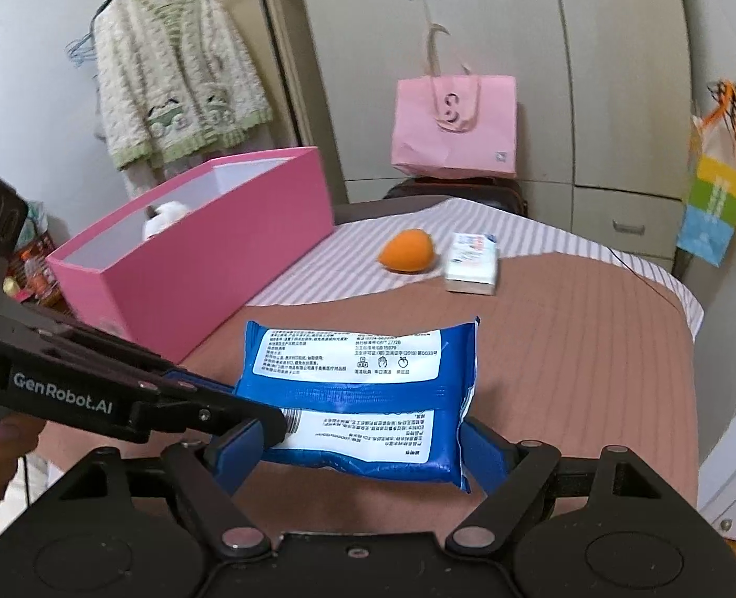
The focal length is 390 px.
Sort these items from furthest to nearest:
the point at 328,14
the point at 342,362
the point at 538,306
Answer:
the point at 328,14, the point at 538,306, the point at 342,362

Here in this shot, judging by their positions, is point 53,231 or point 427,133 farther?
point 53,231

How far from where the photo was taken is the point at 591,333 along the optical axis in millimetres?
264

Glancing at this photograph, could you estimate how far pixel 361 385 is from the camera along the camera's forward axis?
0.146 metres

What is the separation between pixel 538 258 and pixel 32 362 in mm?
387

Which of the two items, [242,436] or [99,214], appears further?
[99,214]

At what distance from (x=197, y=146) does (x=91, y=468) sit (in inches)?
47.25

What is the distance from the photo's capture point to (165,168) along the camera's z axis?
1.074 meters

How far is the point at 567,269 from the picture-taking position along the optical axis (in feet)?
1.104

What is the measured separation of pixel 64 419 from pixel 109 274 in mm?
194

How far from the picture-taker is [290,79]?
119.6 centimetres

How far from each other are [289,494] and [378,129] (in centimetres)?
108.3

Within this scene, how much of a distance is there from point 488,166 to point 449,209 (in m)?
0.447

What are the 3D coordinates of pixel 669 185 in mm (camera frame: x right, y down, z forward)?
(820, -333, 802)

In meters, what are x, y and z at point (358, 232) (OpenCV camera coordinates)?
(-0.012, -0.082, 0.474)

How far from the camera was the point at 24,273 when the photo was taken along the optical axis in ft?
3.123

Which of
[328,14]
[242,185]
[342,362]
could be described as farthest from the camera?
[328,14]

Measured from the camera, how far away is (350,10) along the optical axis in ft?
2.916

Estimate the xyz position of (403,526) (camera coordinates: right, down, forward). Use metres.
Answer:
(0.018, 0.111, 0.168)

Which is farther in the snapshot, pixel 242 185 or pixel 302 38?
pixel 302 38

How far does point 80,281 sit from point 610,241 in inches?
47.07

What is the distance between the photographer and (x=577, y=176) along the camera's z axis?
36.31 inches

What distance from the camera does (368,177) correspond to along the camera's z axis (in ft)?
3.903
